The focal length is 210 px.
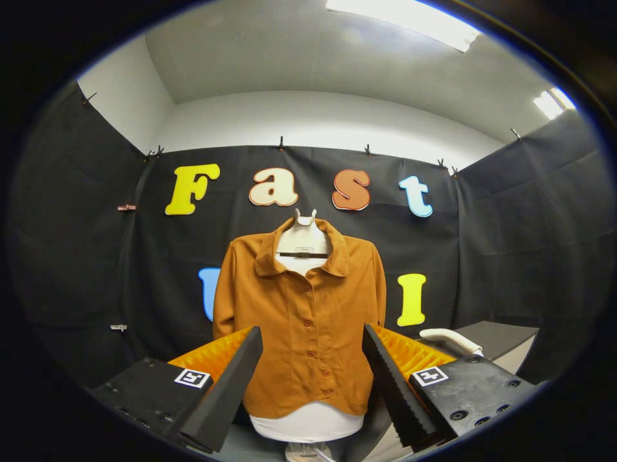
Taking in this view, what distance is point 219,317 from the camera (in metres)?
0.425

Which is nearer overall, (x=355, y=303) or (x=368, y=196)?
(x=355, y=303)

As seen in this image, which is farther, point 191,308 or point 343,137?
point 343,137

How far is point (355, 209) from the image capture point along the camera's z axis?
3.324 ft

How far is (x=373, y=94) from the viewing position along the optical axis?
165.9 centimetres

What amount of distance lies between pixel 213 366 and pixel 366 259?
485 millimetres

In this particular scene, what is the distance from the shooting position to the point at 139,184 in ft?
2.942

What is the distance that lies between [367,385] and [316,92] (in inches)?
93.42

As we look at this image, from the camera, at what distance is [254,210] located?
3.079 ft

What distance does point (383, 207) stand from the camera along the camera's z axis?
3.382ft

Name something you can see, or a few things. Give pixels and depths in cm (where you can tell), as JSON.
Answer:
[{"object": "orange shirt", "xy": [303, 321], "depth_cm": 44.4}, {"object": "white steamer", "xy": [451, 339], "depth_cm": 40.2}, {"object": "table", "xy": [505, 339]}, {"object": "white dummy", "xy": [307, 423]}]

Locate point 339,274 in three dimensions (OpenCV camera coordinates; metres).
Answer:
(0.073, 0.118, 0.481)

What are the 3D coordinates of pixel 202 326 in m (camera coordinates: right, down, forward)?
(-0.486, 0.490, 0.777)

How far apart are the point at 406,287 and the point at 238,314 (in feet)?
2.699

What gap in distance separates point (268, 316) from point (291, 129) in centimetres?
148.2

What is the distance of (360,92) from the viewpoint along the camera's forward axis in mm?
1658

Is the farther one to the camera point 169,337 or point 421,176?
point 421,176

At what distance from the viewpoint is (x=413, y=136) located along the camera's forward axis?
4.955 feet
